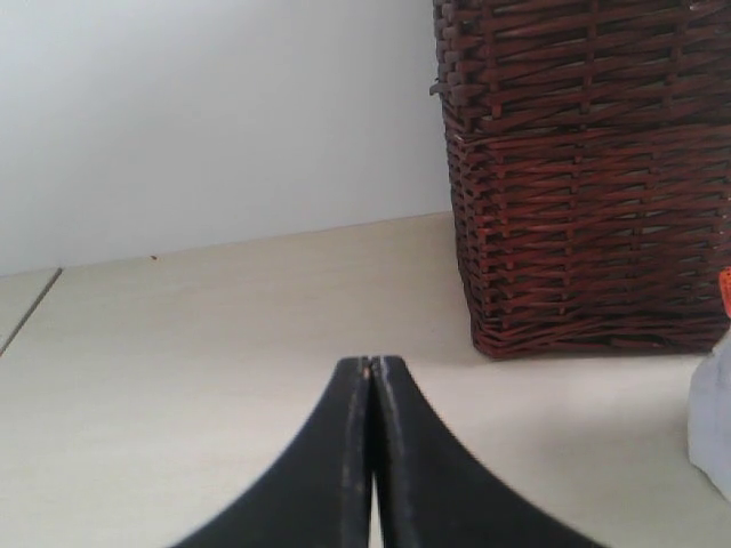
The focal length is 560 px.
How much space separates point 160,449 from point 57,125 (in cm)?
38.5

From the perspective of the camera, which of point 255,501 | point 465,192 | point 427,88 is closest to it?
point 255,501

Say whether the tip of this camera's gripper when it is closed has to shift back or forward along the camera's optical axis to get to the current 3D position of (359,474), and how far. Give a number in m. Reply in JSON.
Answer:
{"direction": "back", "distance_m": 0.044}

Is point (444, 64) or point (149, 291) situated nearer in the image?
point (444, 64)

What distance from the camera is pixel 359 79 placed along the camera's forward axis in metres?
0.61

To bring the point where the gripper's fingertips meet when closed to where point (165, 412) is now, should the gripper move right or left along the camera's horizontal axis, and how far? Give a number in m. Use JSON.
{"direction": "left", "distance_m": 0.170}

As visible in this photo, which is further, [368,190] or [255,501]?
[368,190]

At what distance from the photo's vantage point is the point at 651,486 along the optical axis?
362 mm

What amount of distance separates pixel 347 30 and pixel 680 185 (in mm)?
362

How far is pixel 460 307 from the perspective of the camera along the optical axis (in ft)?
1.78

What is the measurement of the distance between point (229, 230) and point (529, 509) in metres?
0.67

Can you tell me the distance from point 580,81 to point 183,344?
1.388 feet

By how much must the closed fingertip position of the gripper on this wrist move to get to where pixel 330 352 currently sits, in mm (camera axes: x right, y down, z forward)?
(-32, 63, 394)

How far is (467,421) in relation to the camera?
0.43 m

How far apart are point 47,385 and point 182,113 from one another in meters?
0.31

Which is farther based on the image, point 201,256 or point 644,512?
point 201,256

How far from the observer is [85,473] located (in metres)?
0.43

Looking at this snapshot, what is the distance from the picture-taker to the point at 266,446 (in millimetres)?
432

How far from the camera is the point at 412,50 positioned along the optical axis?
1.979 feet

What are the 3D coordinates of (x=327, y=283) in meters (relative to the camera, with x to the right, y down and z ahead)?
(-0.040, 0.038, 0.610)

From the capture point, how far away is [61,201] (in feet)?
2.20

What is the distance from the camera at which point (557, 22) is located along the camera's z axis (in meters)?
0.32

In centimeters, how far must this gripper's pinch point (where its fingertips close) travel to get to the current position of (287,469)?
4.6

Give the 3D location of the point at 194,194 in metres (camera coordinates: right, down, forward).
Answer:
(-0.203, -0.065, 0.677)

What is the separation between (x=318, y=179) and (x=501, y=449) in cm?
38.6

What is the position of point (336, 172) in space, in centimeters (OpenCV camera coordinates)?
(-3.3, -9.1, 67.2)

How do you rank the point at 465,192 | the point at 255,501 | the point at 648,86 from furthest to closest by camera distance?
the point at 465,192
the point at 648,86
the point at 255,501
